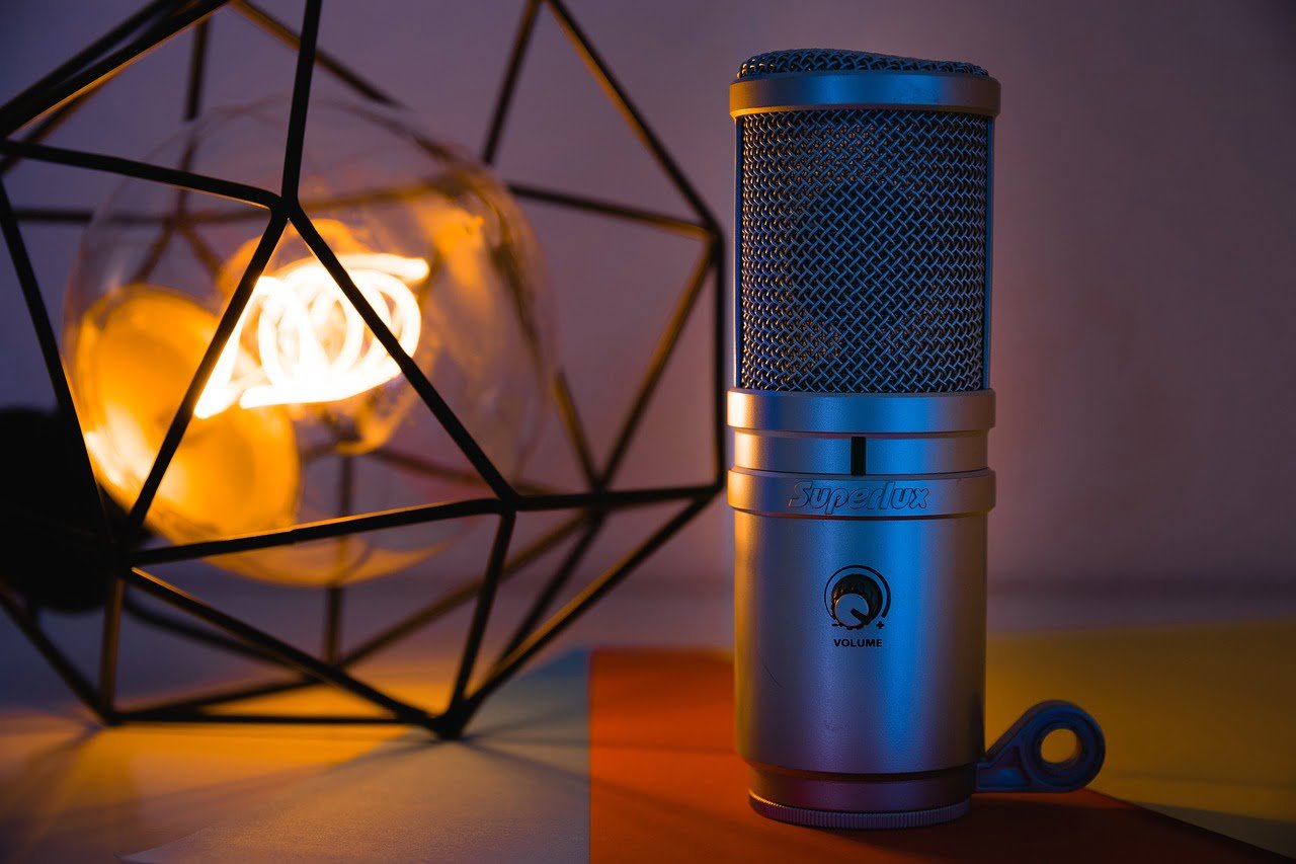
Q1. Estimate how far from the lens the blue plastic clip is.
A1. The camera is 0.514 m from the blue plastic clip.

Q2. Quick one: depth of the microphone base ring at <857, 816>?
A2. The depth is 0.498 m.

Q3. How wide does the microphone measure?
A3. Just about 0.054 m.

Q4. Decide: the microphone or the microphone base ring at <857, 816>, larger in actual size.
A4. The microphone, in real size.

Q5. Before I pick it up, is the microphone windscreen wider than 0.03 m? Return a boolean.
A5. True

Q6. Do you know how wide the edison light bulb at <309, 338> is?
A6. About 0.119 m across.

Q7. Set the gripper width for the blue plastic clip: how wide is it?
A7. Around 0.019 m, I'd say.

